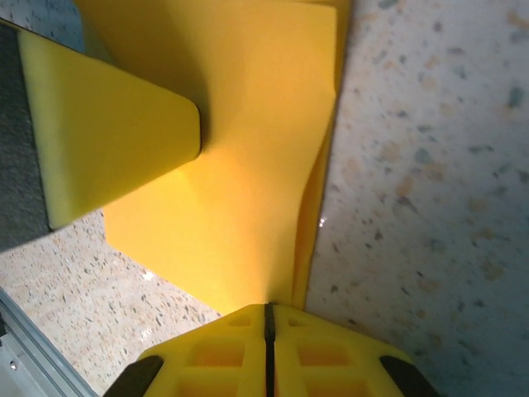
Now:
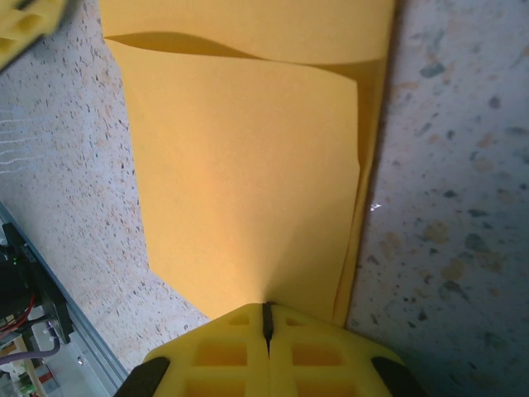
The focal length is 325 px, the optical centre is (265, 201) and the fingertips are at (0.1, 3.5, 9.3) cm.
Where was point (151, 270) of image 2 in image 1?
[107, 241]
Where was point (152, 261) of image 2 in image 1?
[108, 231]
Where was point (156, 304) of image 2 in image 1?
[111, 279]
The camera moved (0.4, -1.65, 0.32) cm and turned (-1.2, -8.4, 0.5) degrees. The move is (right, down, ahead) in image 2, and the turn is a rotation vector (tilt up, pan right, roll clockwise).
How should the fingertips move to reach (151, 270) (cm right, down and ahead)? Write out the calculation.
In image 1: (107, 241)
Lens distortion: small
Corrected for the turn = (107, 241) rotated by (1.2, 8.4, -0.5) degrees = (163, 233)
Parallax in y = 233 - 270 = -37 px
Pixels from centre = 233 - 201 = 32 px
Depth = (focal length * move down - pixels from centre * move ahead) / parallax = (325 * (-1.65) - 32 * 0.32) / (-37) = (-536.25 - 10.24) / (-37) = -546.49 / (-37) = 14.8 cm
Right of the camera = (x - centre x) * depth / focal length = (151 - 265) * 14.8 / 325 = -5.2 cm
Down from the camera = (y - centre y) * depth / focal length = (270 - 201) * 14.8 / 325 = 3.1 cm
From the fingertips = (right, down, depth) - fingertips = (-5.2, 3.1, 14.8) - (0.1, 3.5, 9.3) = (-5.3, -0.4, 5.5) cm
Between the fingers? no
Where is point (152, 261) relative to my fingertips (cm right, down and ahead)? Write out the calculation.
In image 1: (108, 231)
Lens distortion: small
Corrected for the turn = (108, 231) rotated by (1.2, 8.4, -0.5) degrees = (164, 224)
Parallax in y = 224 - 261 = -37 px
Pixels from centre = 224 - 201 = 23 px
Depth = (focal length * move down - pixels from centre * move ahead) / parallax = (325 * (-1.65) - 23 * 0.32) / (-37) = (-536.25 - 7.36) / (-37) = -543.61 / (-37) = 14.7 cm
Right of the camera = (x - centre x) * depth / focal length = (152 - 265) * 14.7 / 325 = -5.1 cm
Down from the camera = (y - centre y) * depth / focal length = (261 - 201) * 14.7 / 325 = 2.7 cm
From the fingertips = (right, down, depth) - fingertips = (-5.1, 2.7, 14.7) - (0.1, 3.5, 9.3) = (-5.2, -0.8, 5.4) cm
Between the fingers? no
